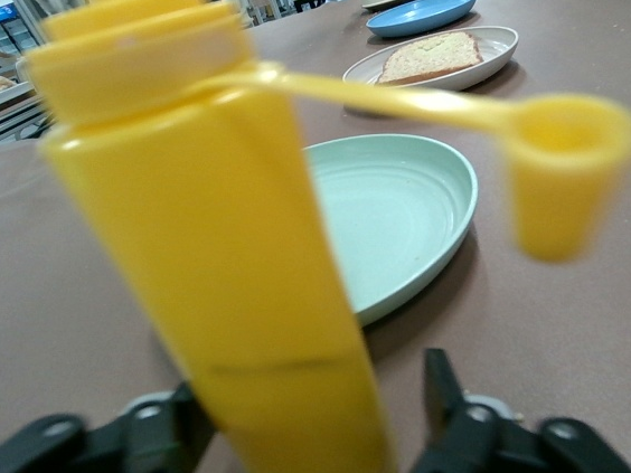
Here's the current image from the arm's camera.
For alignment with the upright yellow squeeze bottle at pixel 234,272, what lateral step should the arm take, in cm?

I'd say 1.3 cm to the left.

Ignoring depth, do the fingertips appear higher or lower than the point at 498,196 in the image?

In the image, the fingertips appear lower than the point at 498,196.

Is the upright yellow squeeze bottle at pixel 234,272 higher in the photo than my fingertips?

Yes.

